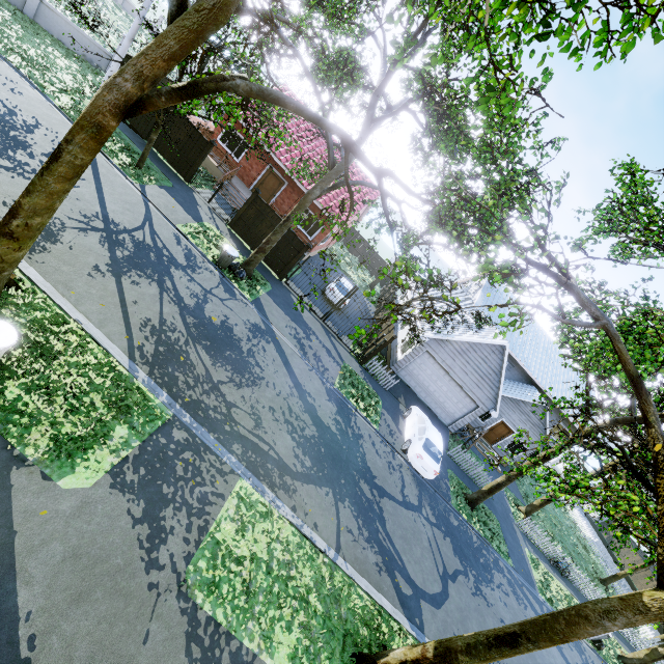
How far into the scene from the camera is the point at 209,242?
49.9ft

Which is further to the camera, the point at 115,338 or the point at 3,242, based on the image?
the point at 115,338

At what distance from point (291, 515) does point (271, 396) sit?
3.84 m

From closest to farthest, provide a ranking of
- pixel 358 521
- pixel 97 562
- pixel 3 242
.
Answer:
1. pixel 97 562
2. pixel 3 242
3. pixel 358 521

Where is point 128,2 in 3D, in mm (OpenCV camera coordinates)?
(-21627, -34944, 35219)

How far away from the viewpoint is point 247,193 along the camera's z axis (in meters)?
21.7

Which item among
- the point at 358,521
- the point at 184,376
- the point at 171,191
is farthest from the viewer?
the point at 171,191

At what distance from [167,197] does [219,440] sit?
475 inches

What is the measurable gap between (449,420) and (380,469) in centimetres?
967

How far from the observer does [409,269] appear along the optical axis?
558 centimetres

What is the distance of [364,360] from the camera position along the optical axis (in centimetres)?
1897

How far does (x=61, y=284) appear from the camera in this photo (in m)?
8.30

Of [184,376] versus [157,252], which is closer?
[184,376]

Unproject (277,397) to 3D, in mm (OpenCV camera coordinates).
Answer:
(-1915, 2316, 11672)

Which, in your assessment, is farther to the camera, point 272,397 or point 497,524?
point 497,524

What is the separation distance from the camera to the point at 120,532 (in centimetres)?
578

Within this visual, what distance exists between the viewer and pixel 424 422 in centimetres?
1781

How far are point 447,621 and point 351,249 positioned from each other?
35.0 metres

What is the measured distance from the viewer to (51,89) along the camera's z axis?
14.1m

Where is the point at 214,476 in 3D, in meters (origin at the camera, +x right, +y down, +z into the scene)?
(-2.80, 3.44, 7.89)

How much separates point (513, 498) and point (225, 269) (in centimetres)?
2434

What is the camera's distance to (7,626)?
427 cm

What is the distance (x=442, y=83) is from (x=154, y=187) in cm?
1264
